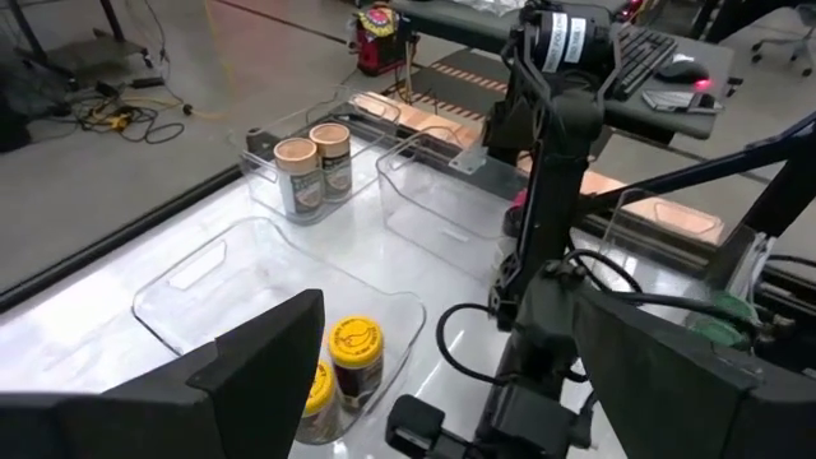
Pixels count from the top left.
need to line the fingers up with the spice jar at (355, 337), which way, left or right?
left
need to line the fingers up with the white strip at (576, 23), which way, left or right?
right
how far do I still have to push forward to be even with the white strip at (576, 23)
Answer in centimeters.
around 30.2 cm
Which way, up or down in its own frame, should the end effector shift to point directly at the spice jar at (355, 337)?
down
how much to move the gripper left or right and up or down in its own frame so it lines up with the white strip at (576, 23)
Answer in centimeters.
13.3 cm right / 10.6 cm up
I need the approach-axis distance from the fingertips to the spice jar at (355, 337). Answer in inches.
around 8.6 in
